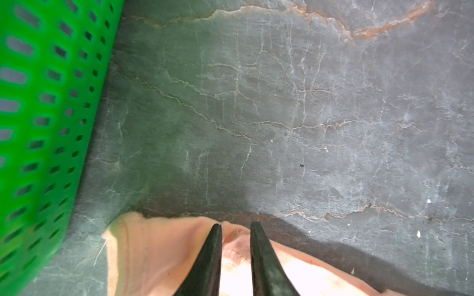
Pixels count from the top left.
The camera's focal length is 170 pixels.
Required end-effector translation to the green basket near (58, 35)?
0.060 meters left / 0.093 meters up / 0.005 meters forward.
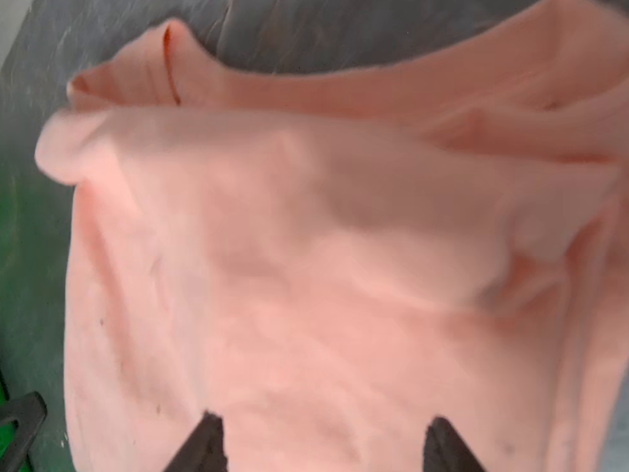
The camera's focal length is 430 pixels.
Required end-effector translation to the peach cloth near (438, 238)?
0.028 meters right / 0.032 meters up / 0.024 meters forward.
